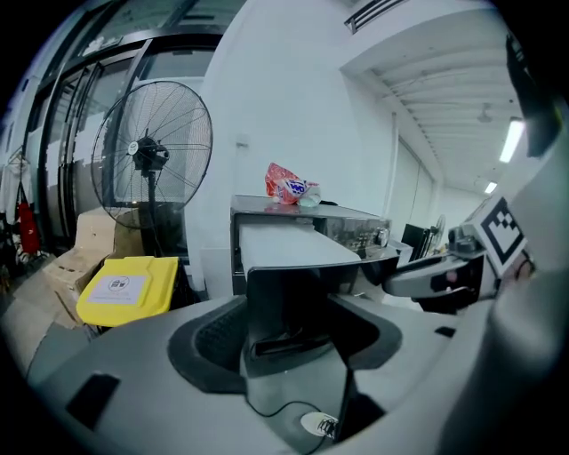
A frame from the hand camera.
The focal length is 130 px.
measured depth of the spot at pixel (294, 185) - 47.4 cm
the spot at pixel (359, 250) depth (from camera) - 38.4 cm
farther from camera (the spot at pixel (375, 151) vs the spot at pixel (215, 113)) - The spot at pixel (375, 151)
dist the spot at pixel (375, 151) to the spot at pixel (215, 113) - 171.3 cm
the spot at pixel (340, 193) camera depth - 127.7 cm
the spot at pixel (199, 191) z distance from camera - 82.6 cm
